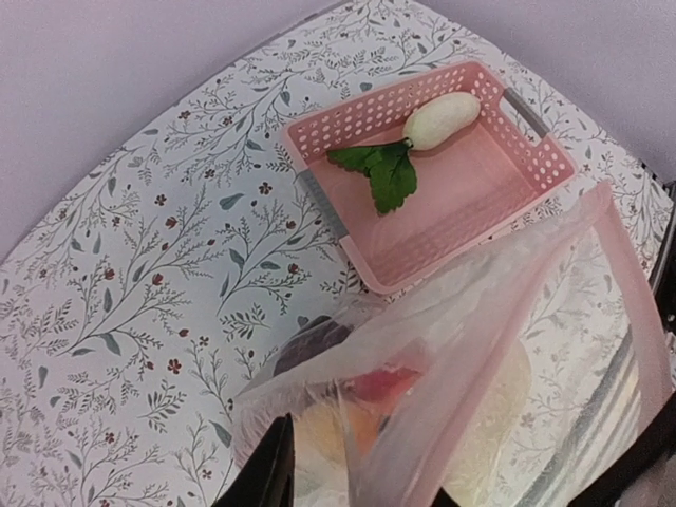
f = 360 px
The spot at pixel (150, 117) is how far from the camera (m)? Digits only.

0.491

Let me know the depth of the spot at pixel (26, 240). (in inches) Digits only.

16.3

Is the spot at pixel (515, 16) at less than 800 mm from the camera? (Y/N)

Y.

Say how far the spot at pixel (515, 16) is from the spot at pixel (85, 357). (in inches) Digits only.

34.0

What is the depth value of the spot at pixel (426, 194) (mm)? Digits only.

427

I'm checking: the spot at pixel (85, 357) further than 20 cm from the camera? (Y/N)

Y.

